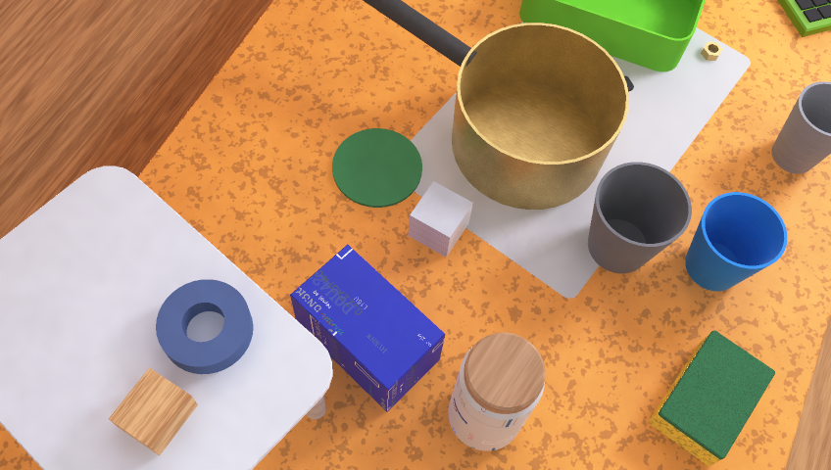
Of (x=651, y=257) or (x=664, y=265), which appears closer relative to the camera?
(x=651, y=257)

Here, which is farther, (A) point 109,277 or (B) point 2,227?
(B) point 2,227

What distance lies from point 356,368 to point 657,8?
0.58 metres

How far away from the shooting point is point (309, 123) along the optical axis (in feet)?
2.99

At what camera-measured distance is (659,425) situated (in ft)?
2.52

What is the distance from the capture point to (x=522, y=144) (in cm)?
90.6

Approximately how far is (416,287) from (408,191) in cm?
10.6

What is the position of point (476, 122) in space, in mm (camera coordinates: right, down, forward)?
(67, -122, 916)

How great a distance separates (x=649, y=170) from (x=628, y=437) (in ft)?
0.82

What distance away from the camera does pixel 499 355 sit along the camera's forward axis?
0.66 m

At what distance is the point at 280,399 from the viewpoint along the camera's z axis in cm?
63.4

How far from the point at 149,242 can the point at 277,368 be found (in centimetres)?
15.3

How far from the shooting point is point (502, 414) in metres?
0.65

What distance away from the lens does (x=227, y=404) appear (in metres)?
0.63

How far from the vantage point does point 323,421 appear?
76.8 centimetres

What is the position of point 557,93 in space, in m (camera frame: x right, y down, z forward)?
(0.158, -0.158, 0.938)

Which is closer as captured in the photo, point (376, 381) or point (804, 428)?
point (376, 381)

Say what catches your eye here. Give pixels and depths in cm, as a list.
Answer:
- pot [527, 108]: 92.8 cm
- nut [713, 48]: 97.6 cm
